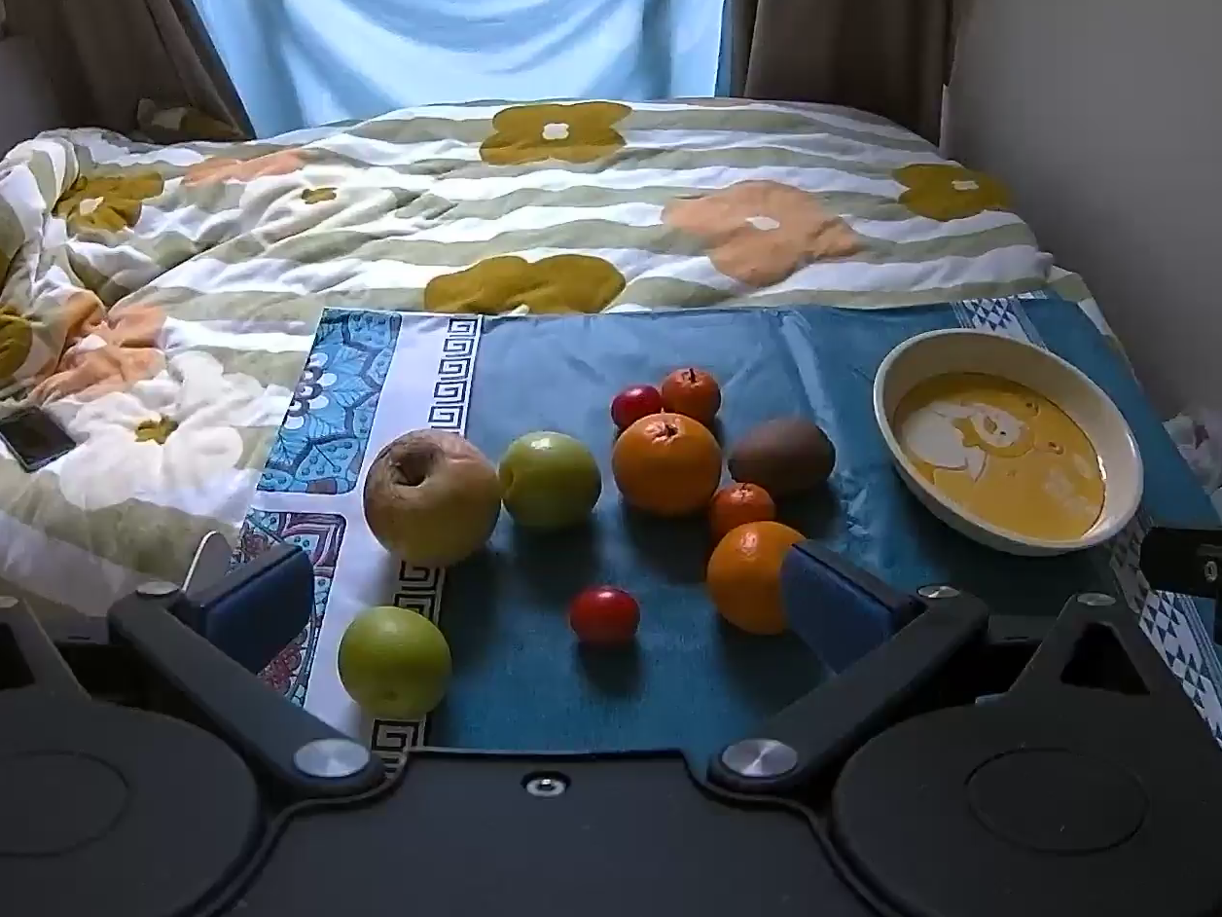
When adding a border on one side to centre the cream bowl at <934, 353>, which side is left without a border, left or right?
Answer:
left
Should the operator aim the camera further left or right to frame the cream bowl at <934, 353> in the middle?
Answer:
right
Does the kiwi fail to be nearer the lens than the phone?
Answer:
no
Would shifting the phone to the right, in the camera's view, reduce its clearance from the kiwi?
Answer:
yes
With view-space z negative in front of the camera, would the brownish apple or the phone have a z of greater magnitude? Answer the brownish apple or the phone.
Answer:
the phone
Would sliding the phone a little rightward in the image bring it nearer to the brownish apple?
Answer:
yes
